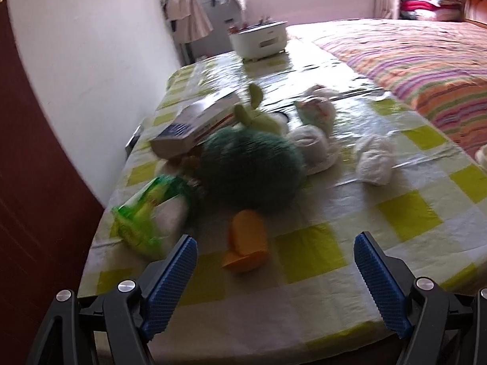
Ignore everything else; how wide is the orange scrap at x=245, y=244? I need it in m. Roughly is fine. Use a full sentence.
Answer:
The width of the orange scrap at x=245, y=244 is 0.04 m.
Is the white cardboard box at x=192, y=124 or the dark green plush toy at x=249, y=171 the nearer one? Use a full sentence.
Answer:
Comparing the white cardboard box at x=192, y=124 with the dark green plush toy at x=249, y=171, the nearer to the camera is the dark green plush toy.
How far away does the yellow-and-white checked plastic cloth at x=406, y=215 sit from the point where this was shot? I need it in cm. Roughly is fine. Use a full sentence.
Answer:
From where the picture was taken, the yellow-and-white checked plastic cloth at x=406, y=215 is about 22 cm away.
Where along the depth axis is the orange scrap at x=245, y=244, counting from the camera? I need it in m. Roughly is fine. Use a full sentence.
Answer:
The camera is separated from the orange scrap at x=245, y=244 by 0.21 m.
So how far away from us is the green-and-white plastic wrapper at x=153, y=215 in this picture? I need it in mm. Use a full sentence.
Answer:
The green-and-white plastic wrapper at x=153, y=215 is at a depth of 225 mm.
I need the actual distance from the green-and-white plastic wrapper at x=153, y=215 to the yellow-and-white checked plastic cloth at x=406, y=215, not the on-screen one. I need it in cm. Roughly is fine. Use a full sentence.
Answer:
The distance of the green-and-white plastic wrapper at x=153, y=215 from the yellow-and-white checked plastic cloth at x=406, y=215 is about 26 cm.
